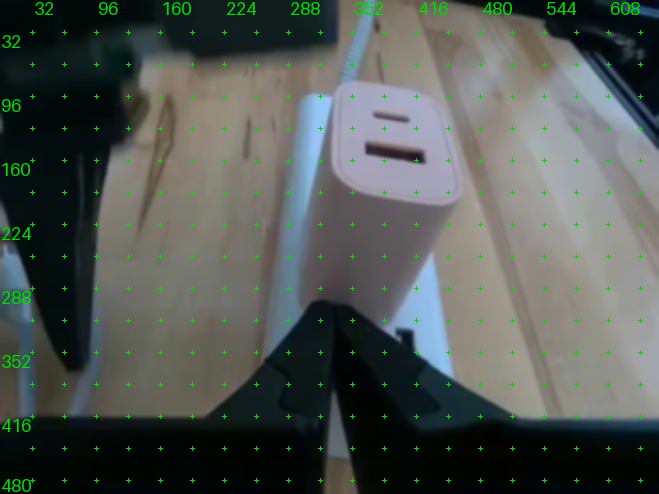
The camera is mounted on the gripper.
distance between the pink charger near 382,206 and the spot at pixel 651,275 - 20 cm.
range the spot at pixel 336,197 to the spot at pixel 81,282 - 8 cm.
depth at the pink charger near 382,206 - 9 cm.
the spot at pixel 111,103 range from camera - 10 cm.
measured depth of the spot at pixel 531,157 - 27 cm.
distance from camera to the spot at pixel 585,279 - 21 cm.
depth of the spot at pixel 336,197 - 9 cm.
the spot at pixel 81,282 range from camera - 12 cm.
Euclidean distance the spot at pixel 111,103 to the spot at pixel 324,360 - 8 cm.
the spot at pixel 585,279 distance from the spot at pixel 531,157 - 9 cm.
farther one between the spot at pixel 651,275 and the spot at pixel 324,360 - The spot at pixel 651,275.
